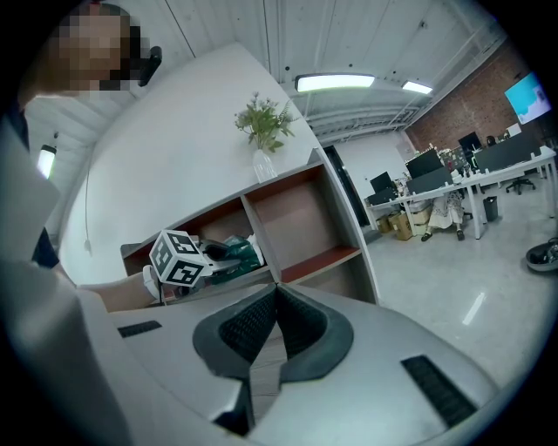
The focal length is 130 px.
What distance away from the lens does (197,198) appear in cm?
49.7

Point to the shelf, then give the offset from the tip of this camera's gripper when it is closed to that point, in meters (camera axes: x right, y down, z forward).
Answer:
[301,206], offset (0.088, -0.110, 0.371)

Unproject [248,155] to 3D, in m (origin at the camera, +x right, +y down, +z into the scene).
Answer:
(-0.125, -0.273, 0.504)

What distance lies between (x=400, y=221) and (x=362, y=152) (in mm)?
2380

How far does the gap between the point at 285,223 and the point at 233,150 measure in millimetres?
383

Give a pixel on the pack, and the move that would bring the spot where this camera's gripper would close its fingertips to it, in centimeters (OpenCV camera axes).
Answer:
(240,255), offset (-9.6, 3.8, 22.8)

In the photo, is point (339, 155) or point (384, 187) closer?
point (384, 187)

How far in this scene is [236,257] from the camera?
1.088 ft

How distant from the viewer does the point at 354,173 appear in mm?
3222

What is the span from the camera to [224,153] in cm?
50.7

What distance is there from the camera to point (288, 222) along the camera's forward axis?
475 millimetres

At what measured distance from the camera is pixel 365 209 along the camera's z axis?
311.0cm

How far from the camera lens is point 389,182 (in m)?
2.125

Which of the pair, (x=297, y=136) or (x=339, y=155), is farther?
(x=339, y=155)

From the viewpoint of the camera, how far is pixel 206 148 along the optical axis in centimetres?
51.0

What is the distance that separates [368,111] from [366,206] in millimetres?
2374

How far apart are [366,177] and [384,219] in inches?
49.79

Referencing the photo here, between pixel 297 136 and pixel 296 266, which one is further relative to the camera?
pixel 297 136

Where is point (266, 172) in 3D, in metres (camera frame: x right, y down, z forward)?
(-0.040, -0.154, 0.396)
